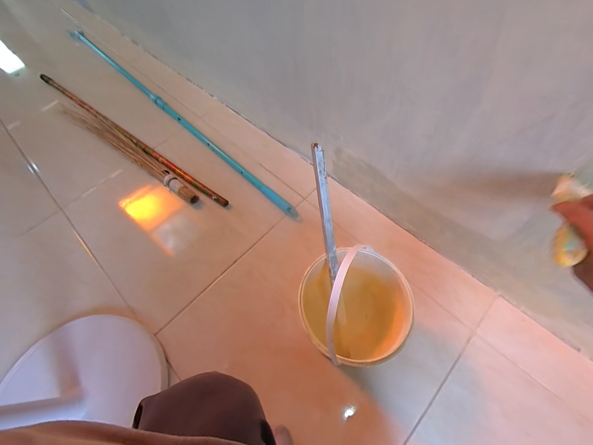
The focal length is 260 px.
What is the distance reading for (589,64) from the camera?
0.269 meters

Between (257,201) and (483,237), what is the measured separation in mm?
538

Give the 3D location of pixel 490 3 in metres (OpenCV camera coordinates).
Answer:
(0.215, -0.241, 0.289)

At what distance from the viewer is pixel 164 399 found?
0.209m

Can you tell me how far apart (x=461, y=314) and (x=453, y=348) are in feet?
0.253

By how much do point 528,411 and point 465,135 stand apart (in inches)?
20.91

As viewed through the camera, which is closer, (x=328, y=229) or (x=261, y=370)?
(x=328, y=229)

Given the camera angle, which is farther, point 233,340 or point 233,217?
point 233,217

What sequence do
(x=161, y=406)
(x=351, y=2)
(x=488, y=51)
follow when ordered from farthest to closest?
(x=351, y=2), (x=488, y=51), (x=161, y=406)

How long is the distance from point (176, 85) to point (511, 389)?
1.312m

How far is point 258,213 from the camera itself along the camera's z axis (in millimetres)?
729

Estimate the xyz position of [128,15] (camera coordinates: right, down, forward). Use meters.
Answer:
(-0.727, -0.894, 1.132)

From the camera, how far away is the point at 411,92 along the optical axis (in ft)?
1.375

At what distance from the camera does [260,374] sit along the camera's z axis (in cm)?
55.4

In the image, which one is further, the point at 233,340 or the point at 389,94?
the point at 233,340

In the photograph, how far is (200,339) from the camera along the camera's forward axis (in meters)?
0.585

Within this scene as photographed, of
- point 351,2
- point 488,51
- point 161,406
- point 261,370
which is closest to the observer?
point 161,406

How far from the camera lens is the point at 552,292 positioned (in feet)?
1.598

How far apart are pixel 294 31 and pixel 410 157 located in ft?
1.107

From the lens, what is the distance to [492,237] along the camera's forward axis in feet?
1.687

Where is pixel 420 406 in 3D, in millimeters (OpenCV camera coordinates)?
(239, 357, 506)

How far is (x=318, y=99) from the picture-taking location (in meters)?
0.592

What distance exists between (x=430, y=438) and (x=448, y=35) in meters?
0.659
